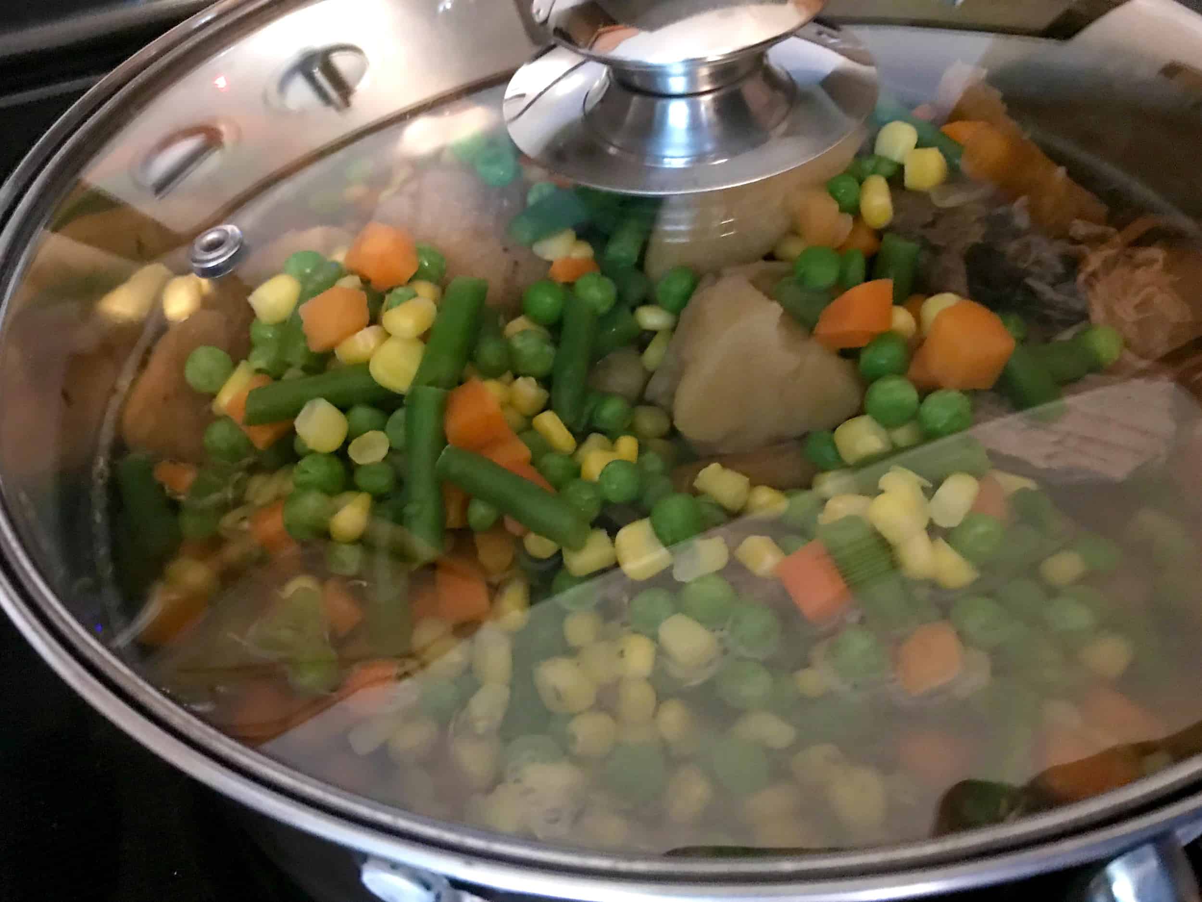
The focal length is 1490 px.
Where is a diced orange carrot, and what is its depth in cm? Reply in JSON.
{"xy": [965, 348], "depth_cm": 23.0}
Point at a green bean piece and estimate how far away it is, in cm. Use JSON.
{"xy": [424, 467], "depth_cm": 22.9}
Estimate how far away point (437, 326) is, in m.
0.241
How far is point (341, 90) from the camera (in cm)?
27.7
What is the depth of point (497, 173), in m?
0.261
